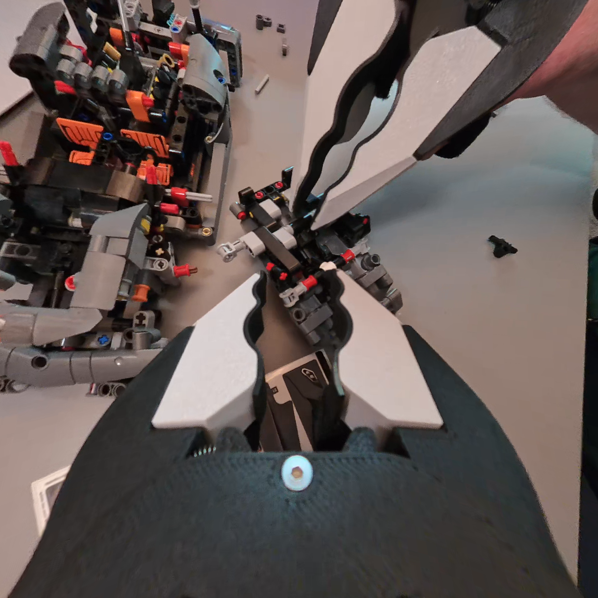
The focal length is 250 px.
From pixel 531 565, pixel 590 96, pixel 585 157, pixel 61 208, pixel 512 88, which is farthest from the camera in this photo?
pixel 585 157

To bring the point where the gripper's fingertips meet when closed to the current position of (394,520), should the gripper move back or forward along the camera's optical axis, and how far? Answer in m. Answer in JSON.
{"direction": "back", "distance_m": 0.109}

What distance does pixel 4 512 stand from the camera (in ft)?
0.380

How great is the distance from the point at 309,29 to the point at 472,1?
0.807ft

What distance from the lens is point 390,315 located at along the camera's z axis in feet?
0.320

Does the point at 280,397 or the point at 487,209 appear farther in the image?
the point at 487,209

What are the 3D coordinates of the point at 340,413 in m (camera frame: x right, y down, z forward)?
(0.012, 0.034, 0.073)

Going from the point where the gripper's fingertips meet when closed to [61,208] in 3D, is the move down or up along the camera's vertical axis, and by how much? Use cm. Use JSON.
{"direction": "up", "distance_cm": 2.9}

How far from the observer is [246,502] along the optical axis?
0.149 ft

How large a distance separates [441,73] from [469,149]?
191 millimetres

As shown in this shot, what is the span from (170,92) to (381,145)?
0.149 metres

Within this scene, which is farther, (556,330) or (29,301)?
(556,330)

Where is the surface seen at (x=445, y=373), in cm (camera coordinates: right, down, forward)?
(4.3, 2.2, 7.4)

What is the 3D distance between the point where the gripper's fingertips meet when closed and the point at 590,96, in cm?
23.2

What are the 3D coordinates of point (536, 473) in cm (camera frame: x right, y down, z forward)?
(15.3, 11.3, 16.2)

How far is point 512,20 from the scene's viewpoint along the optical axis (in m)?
0.086

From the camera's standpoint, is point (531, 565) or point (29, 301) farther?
point (29, 301)

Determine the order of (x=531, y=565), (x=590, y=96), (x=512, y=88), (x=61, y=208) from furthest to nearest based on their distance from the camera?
(x=590, y=96), (x=61, y=208), (x=512, y=88), (x=531, y=565)

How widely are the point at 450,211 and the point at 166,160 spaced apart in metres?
0.224

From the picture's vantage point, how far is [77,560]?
1.54 inches

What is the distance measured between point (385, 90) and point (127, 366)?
190mm

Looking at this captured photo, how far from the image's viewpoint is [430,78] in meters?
0.100

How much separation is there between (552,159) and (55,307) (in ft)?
1.405

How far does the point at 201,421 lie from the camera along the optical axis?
62 millimetres

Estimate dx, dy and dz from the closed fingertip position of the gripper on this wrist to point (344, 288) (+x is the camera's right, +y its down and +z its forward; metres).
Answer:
(0.020, 0.011, -0.038)

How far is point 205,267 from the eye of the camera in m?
0.167

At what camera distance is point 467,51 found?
0.093m
